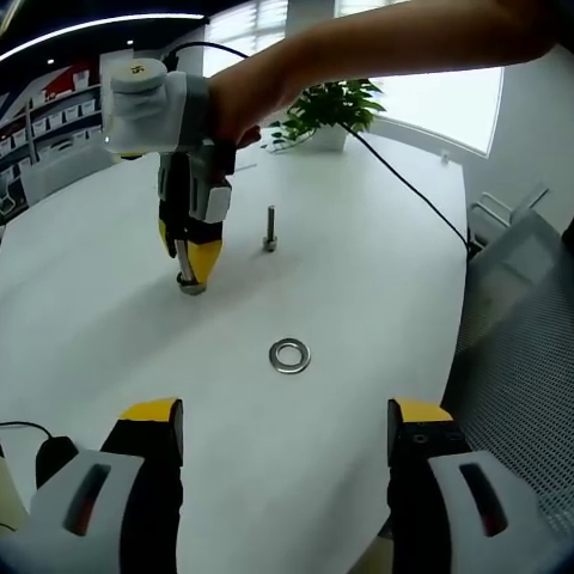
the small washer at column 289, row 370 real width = 3.6 cm
